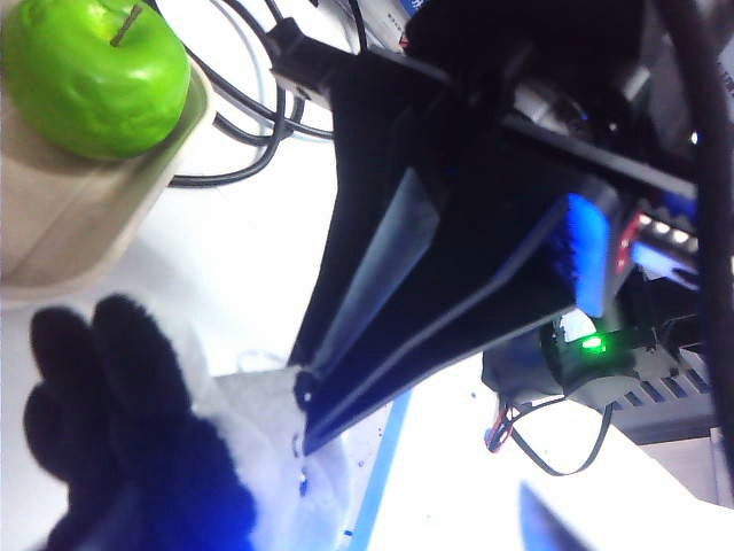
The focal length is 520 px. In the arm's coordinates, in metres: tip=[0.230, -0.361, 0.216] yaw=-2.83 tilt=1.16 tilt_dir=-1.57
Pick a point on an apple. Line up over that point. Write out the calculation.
Apple: at (98, 71)
Going straight down, the gripper lands at: (304, 491)
Offset right in the image ≈ -0.068 m
Offset up in the image ≈ 0.175 m
Image right, in the arm's axes = (cos(yaw), sin(yaw)) = (cos(-2.83), sin(-2.83)) = (-0.952, -0.307)
Image up, in the arm's axes = (-sin(yaw), cos(yaw)) = (0.307, -0.952)
Move = offset right * image right + offset up * image up = -0.068 * (-0.952, -0.307) + 0.175 * (0.307, -0.952) = (0.118, -0.146) m
New position = tip + move = (0.230, -0.361) + (0.118, -0.146) = (0.348, -0.507) m
Length of the move = sqrt(0.118^2 + (-0.146)^2) = 0.188 m
Lined up before the move (within 0.02 m)? 0.188 >= 0.02, so no
